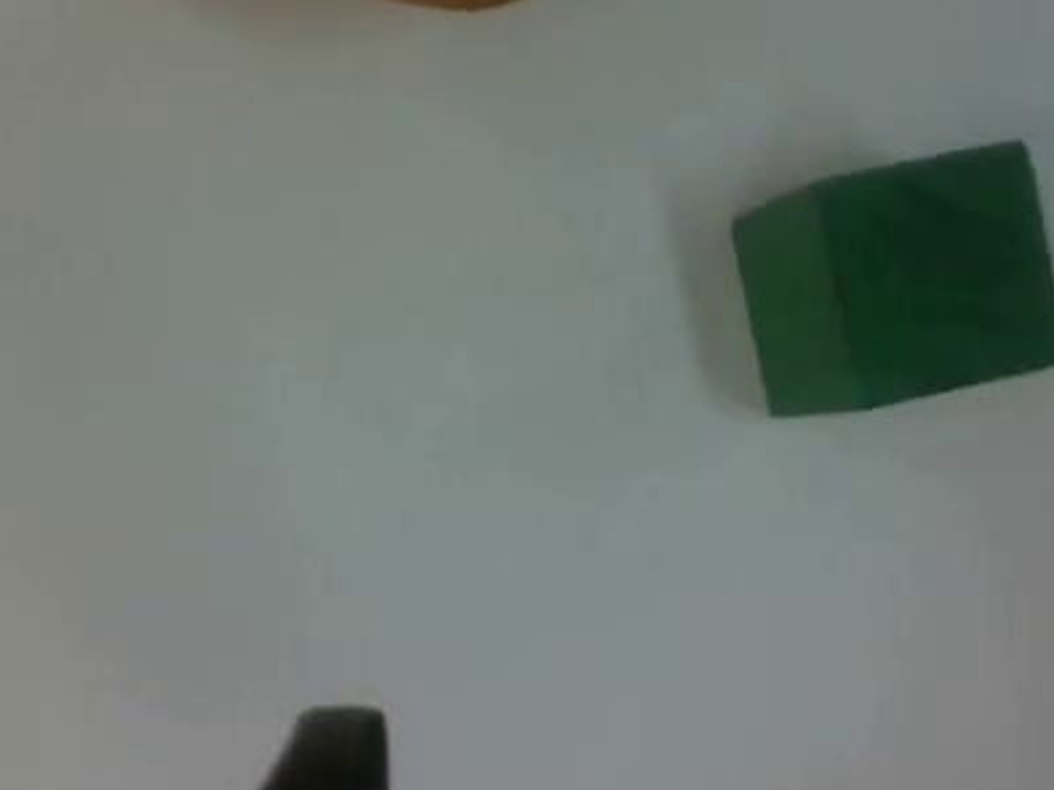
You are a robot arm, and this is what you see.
Question: From this photo, how wide is the green cube?
[1] 0.04 metres
[2] 0.07 metres
[3] 0.03 metres
Answer: [2]

